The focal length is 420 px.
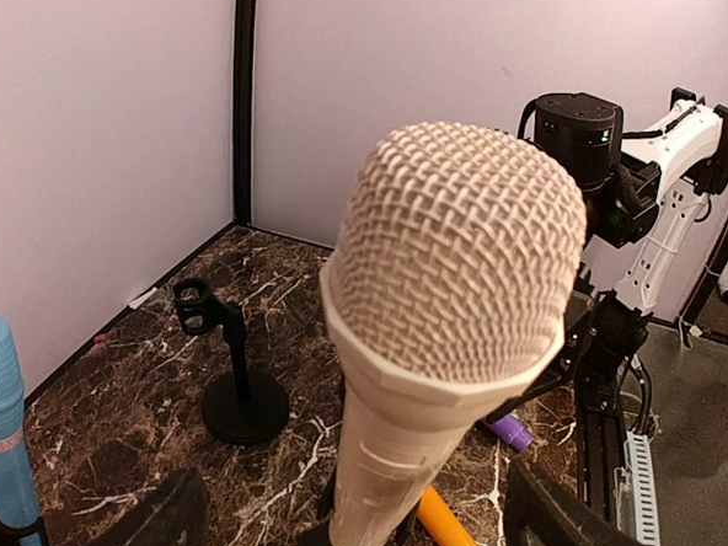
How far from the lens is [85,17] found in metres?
0.392

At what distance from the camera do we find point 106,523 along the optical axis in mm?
336

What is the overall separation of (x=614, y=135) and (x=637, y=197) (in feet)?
0.219

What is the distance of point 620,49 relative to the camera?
55.2 centimetres

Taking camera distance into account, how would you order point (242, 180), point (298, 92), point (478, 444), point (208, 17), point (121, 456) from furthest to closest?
point (242, 180) → point (298, 92) → point (208, 17) → point (478, 444) → point (121, 456)

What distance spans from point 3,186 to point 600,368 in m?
0.866

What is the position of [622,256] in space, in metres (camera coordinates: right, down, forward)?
(0.519, -0.032, 0.737)

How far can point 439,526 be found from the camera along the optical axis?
375mm

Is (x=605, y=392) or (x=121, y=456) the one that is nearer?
(x=121, y=456)

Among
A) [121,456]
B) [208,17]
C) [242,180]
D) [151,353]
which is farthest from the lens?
[242,180]

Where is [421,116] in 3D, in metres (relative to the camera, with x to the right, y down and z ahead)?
(0.106, -0.285, 0.730)

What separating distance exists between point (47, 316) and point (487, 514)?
2.050ft

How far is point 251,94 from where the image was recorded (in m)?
0.803

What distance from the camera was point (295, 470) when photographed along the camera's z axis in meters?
0.442

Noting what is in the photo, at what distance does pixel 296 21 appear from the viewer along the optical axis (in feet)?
2.291

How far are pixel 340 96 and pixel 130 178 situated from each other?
1.348 feet

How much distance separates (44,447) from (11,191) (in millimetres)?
318

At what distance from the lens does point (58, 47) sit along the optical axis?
0.372 m

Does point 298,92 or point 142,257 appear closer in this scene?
point 142,257

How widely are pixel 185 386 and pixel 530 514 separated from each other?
52.6cm

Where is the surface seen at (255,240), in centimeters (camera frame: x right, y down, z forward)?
(-22.2, -6.6, 84.2)

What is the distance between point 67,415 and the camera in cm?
43.4

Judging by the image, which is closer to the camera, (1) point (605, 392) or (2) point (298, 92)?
(1) point (605, 392)
